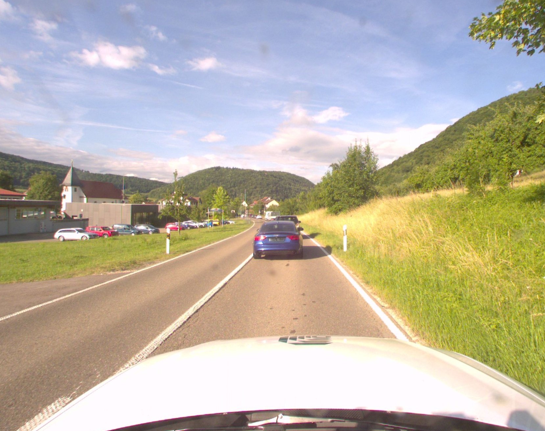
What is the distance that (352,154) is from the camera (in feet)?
109

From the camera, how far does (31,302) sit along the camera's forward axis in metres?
6.36

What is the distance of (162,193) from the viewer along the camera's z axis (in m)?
36.8

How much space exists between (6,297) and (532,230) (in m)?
11.6

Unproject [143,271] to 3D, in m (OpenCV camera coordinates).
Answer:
(-3.63, 1.59, 9.49)

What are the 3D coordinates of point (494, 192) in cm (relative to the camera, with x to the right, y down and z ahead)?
(887, -89, 1194)

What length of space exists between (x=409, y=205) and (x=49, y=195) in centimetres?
9040

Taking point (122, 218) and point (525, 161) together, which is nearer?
point (525, 161)

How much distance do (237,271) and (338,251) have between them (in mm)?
5212

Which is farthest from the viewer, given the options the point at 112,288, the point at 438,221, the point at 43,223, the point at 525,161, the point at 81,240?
the point at 43,223

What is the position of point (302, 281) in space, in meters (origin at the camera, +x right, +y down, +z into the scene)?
(0.72, 1.51, 7.36)

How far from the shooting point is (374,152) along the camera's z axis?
111 ft

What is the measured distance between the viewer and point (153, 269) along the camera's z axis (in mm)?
9674

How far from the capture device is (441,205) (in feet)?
49.4

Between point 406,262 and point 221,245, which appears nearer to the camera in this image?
point 406,262

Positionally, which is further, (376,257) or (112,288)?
(376,257)

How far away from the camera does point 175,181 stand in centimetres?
3634

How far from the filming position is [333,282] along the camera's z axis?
716cm

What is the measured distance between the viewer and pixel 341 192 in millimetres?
34730

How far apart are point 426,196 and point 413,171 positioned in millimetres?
38605

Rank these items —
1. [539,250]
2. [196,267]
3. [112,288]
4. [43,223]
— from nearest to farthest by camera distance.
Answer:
[539,250] → [112,288] → [196,267] → [43,223]

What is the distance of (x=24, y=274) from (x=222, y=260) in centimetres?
665

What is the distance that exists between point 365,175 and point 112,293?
2986 centimetres
